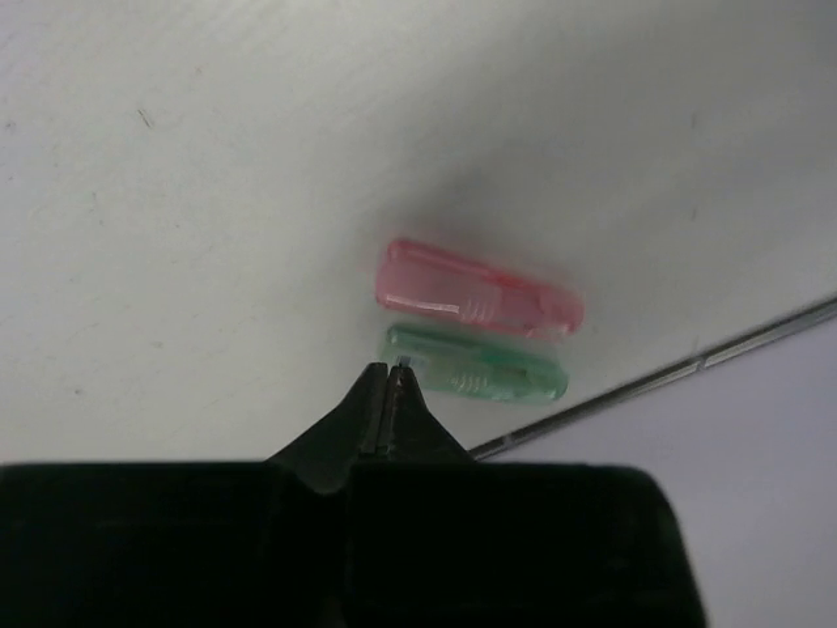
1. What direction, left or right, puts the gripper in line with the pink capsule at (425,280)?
Aligning the TCP with the pink capsule at (425,280) requires a shift to the right.
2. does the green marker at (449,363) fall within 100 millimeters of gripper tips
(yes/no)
yes
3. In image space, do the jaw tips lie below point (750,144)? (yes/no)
Yes.
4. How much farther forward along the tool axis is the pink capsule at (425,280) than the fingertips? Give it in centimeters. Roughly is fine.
Measured along the approach axis, the fingertips are short of the pink capsule at (425,280) by 5 centimeters.
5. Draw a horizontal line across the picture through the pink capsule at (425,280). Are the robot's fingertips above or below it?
In the picture, the robot's fingertips are below the pink capsule at (425,280).
